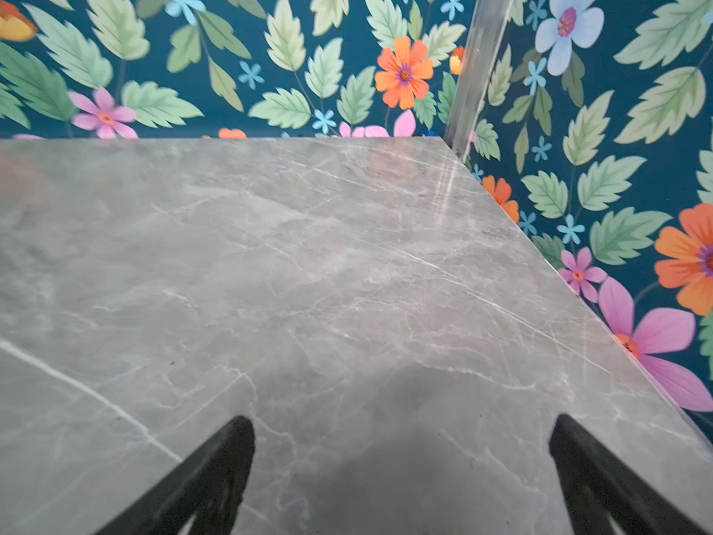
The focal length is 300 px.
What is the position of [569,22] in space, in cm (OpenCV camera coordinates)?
(22.9, -24.8, 28.7)

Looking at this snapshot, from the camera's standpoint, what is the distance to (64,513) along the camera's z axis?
159 millimetres

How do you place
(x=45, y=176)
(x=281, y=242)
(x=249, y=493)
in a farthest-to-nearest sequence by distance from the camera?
(x=45, y=176)
(x=281, y=242)
(x=249, y=493)

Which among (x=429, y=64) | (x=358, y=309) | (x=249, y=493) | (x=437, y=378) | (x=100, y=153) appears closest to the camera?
(x=249, y=493)

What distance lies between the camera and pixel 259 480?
16.5cm

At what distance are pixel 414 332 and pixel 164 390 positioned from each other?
15.7cm

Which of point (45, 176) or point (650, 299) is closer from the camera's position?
point (650, 299)

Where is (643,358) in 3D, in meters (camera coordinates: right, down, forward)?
(0.281, 0.085, 0.260)

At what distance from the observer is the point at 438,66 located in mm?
425

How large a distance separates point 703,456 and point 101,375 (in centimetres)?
37.3

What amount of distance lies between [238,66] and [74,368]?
0.340m

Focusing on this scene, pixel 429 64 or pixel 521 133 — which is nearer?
pixel 521 133

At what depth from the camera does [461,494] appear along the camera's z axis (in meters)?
0.158

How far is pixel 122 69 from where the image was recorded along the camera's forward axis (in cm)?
37.4

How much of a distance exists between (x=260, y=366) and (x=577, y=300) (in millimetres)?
263

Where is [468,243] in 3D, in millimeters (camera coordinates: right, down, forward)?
(115, -23, 293)

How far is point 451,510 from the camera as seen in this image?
0.153 meters

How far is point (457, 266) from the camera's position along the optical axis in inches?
10.65

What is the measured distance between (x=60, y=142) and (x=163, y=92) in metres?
0.112

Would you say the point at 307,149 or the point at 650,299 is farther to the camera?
the point at 307,149

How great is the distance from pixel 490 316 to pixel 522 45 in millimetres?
343

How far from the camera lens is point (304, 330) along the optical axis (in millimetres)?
223

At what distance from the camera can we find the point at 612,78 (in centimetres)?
25.4
